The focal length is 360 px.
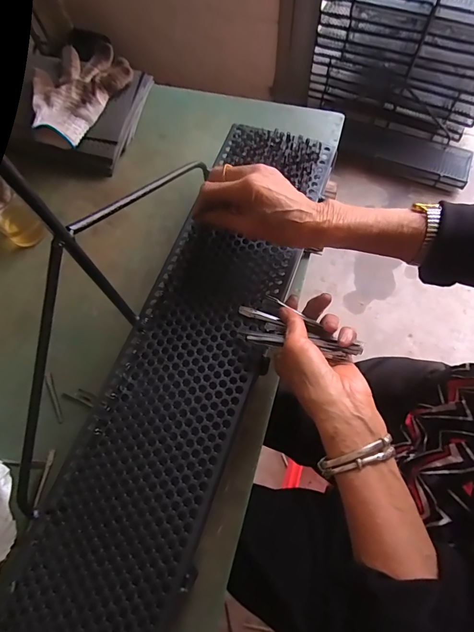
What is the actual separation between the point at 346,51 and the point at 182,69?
0.621m

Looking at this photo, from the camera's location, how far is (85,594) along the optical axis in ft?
1.298

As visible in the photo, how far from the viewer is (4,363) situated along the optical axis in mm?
462

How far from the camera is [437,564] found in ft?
0.828

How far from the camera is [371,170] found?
1309 millimetres

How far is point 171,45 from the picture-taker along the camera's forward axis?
1.352 m

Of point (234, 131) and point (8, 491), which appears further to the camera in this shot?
point (234, 131)

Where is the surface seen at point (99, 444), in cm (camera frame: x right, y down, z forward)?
(-16.8, 15.7, 44.4)

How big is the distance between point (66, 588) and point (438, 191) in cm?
146.1

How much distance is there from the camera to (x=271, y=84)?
4.703ft

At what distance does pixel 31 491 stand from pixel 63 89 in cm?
57.1

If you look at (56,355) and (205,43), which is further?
(205,43)

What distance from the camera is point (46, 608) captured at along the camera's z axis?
1.297ft

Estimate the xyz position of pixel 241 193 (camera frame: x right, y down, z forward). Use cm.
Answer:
(0.4, -11.7, 34.6)

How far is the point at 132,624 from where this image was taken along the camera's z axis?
1.269 ft

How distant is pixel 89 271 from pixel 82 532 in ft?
1.004

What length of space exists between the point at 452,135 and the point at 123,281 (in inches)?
54.14

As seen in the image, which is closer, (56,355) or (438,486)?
(438,486)

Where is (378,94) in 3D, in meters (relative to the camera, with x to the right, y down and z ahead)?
(0.520, -0.816, 1.338)

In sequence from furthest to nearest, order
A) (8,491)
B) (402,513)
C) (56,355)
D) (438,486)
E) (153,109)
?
(153,109)
(56,355)
(8,491)
(438,486)
(402,513)

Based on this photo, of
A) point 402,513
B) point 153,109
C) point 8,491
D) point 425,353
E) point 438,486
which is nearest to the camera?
point 402,513

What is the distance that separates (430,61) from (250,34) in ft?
1.967

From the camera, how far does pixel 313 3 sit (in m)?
1.138
